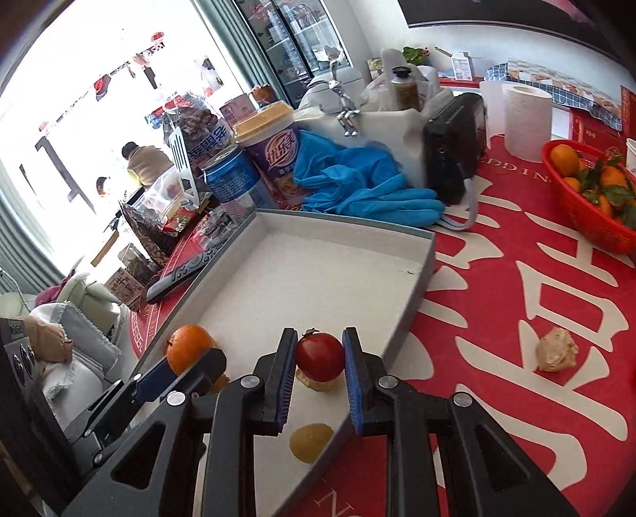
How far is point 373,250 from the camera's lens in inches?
8.32

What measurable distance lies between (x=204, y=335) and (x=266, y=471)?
10.7cm

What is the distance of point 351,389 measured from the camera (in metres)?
0.08

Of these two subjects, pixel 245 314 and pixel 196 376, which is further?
pixel 245 314

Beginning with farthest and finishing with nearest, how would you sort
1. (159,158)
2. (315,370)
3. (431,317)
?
(159,158) → (431,317) → (315,370)

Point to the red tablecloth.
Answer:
[536,302]

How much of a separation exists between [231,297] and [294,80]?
2.47m

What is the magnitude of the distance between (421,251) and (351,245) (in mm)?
70

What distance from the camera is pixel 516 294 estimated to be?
13.9 cm

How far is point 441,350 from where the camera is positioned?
14.3cm

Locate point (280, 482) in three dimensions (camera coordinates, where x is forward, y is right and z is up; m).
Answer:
(0.117, -0.027, -0.139)

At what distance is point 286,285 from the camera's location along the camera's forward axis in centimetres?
22.8

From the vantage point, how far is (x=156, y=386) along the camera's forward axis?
0.13 meters

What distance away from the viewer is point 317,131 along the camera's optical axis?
0.836 ft

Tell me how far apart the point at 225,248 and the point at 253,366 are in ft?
0.45

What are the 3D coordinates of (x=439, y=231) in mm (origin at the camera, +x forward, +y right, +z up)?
(205, 110, 38)

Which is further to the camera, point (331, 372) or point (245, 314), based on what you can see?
point (245, 314)

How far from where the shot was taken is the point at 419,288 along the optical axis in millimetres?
149
